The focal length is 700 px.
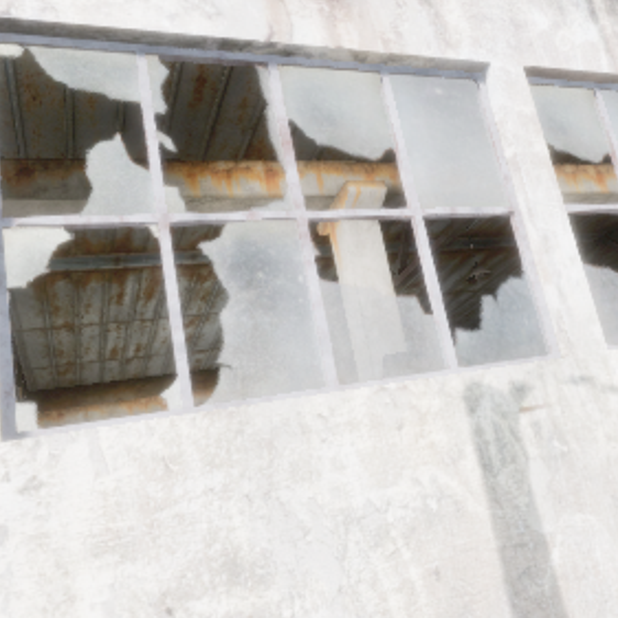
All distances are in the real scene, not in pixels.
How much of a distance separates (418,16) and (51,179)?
4.04m

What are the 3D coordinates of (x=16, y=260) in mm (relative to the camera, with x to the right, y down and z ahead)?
(-4958, -871, 13520)

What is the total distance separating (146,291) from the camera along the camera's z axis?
16.0 m

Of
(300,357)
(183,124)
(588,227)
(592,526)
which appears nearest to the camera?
(592,526)

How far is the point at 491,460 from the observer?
4659 mm

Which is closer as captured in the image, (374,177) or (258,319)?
(374,177)

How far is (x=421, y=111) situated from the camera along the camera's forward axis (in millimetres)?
10225

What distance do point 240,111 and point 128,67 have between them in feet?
5.37

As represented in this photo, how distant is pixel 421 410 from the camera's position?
15.3 ft

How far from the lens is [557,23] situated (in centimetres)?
627

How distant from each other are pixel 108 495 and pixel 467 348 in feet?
75.5

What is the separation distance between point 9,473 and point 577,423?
3.60 metres

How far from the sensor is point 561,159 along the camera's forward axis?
12589 millimetres

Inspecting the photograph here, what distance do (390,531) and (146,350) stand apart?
1647cm

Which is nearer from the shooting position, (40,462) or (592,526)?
(40,462)

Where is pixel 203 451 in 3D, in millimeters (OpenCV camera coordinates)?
(-562, 814, 4226)

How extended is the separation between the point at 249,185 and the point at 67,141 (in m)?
3.09

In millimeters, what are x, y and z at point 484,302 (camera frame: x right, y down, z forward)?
(5706, -224, 21865)

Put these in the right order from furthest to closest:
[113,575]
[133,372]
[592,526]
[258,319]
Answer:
[133,372], [258,319], [592,526], [113,575]

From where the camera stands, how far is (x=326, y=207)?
8691 millimetres

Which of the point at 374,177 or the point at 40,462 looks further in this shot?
the point at 374,177

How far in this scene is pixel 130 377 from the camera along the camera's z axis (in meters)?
22.4

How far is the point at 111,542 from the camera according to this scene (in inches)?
156
